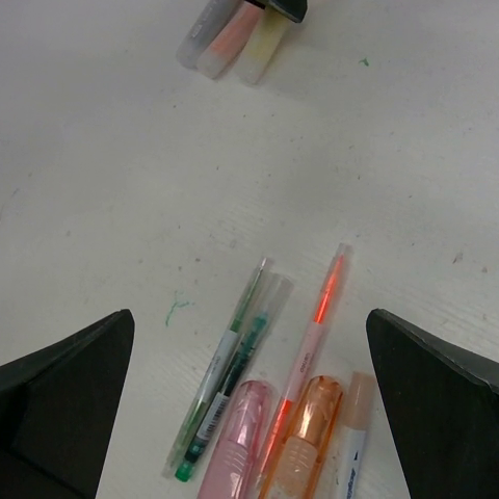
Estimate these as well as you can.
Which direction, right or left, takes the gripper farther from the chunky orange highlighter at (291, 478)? left
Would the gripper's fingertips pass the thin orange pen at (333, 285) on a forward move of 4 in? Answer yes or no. yes
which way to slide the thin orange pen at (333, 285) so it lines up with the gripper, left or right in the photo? left
